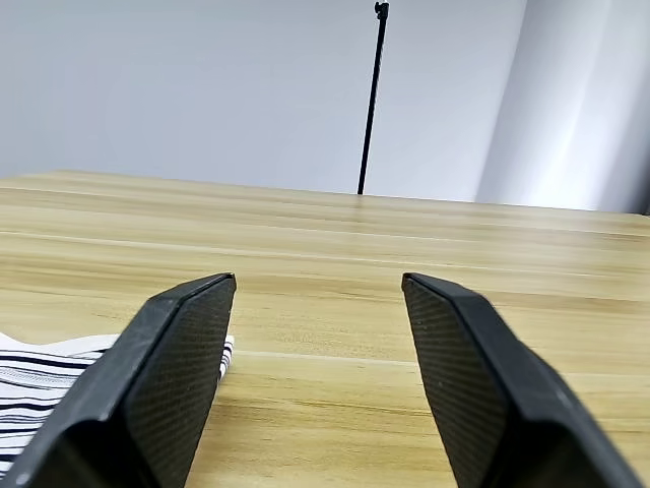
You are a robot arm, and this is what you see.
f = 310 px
For pixel (207, 240) and the striped T-shirt located at (41, 376), whose distance to the camera is larger?
pixel (207, 240)
camera to pixel (342, 309) distance pls
approximately 27.7 centimeters
Work out whether pixel (244, 371) or pixel (238, 336) is the more distant one.
pixel (238, 336)
i need the depth for pixel (81, 313)
approximately 24.7 centimeters
How much distance separates the camera from pixel (200, 375)?
approximately 7.4 centimeters
depth of pixel (441, 428)
approximately 7.6 centimeters
